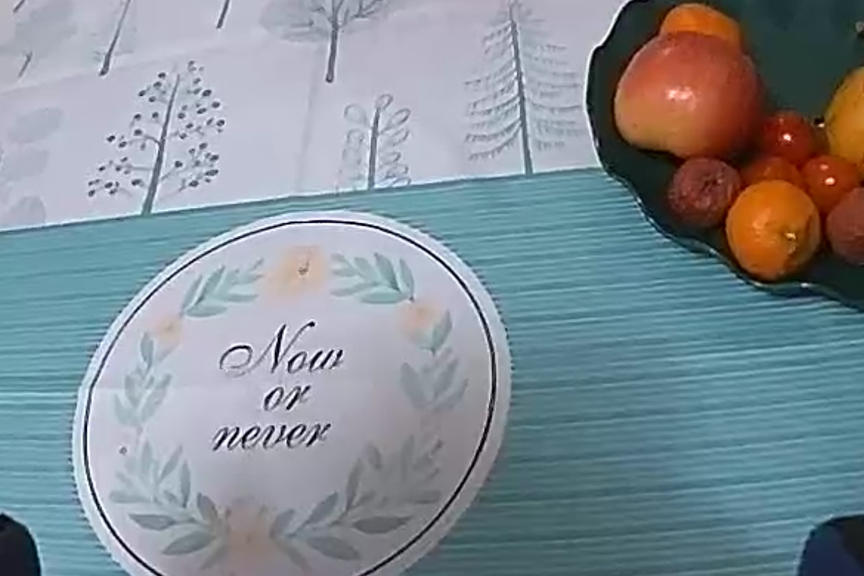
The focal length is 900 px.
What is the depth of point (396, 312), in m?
0.41
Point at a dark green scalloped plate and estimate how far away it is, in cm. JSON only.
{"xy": [796, 11], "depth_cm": 46.9}
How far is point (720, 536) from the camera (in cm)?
31.6
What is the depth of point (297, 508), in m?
0.36
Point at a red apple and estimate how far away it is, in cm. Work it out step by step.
Pixel: (690, 90)
Endpoints: (622, 77), (760, 116)
Span in pixels = √((760 - 622)² + (116 - 77)²) = 143 px
True span ≈ 6.5 cm
Depth = focal length · true span / span in pixels = 900 · 6.5 / 143 = 40.9 cm
